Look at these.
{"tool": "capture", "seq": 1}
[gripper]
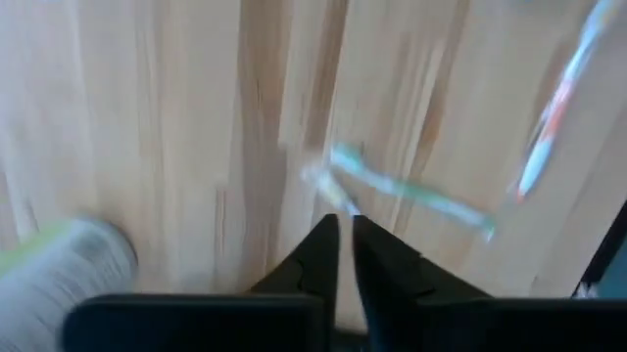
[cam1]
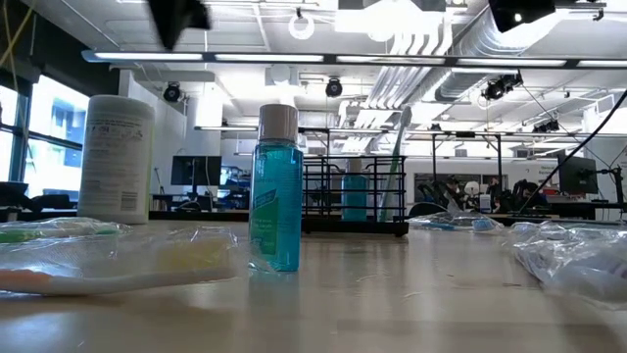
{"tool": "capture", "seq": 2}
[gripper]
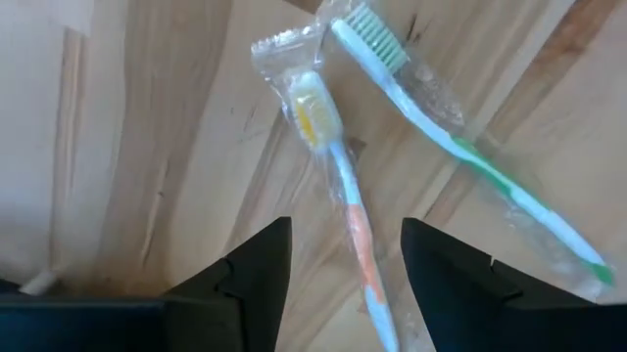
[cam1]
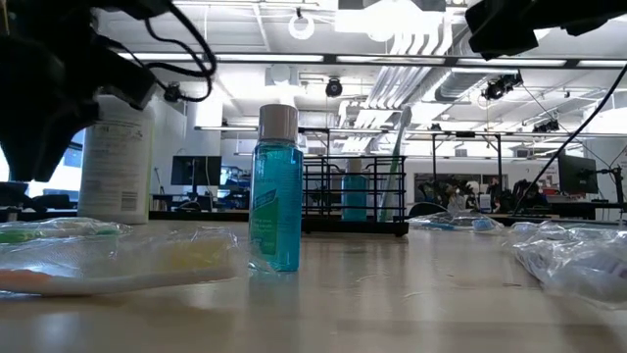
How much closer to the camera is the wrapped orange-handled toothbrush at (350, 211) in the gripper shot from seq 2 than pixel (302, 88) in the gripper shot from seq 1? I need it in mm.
121
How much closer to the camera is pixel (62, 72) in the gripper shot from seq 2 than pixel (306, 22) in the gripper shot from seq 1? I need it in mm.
121
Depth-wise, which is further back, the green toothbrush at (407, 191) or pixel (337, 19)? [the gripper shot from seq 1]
green toothbrush at (407, 191)
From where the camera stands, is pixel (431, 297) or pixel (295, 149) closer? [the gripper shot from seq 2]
pixel (431, 297)
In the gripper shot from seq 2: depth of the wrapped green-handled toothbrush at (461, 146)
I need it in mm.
134
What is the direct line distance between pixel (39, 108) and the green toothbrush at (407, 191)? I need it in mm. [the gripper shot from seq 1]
353
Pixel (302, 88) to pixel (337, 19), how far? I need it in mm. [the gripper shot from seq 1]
64
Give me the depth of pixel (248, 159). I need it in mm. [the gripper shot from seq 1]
305
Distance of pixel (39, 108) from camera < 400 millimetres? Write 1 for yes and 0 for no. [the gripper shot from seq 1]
1
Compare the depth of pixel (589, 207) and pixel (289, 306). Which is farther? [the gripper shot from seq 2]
pixel (289, 306)
